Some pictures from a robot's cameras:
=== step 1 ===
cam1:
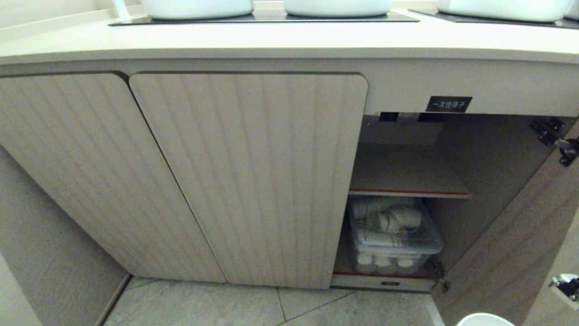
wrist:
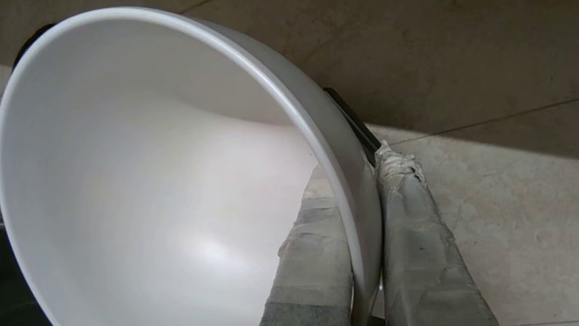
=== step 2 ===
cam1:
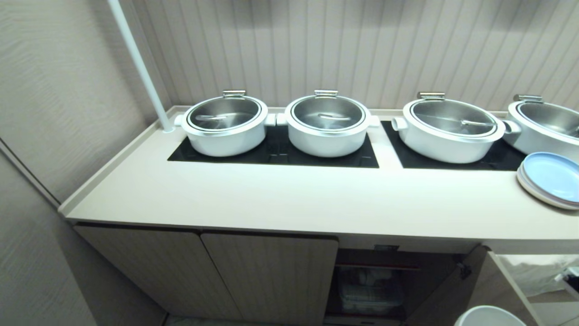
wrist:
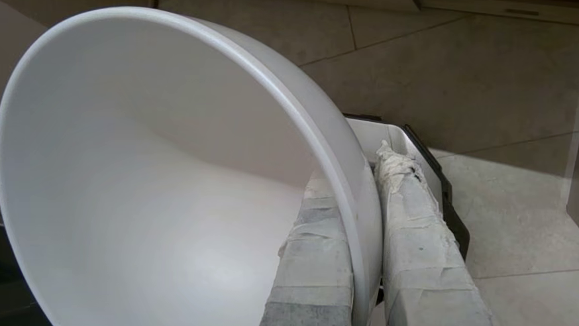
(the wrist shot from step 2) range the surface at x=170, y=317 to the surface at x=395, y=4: 39.7 inches.
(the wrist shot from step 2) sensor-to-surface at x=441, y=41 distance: 43.2 inches.
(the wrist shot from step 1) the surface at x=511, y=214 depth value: 25.3 inches.
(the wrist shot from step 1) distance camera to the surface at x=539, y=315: 25.4 inches.
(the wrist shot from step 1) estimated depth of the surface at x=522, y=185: 24.8 inches.
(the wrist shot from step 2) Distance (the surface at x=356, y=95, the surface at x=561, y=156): 21.9 inches.
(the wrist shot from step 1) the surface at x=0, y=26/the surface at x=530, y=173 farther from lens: The surface at x=0, y=26.
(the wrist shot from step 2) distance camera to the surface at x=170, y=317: 6.2 inches.
